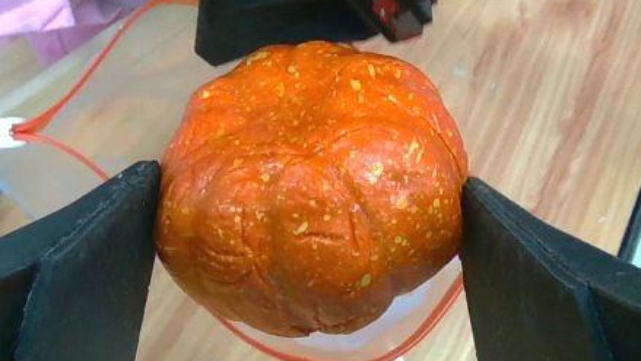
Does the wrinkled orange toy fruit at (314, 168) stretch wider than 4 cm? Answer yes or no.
Yes.

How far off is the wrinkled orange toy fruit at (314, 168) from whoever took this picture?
Looks like 115 mm.

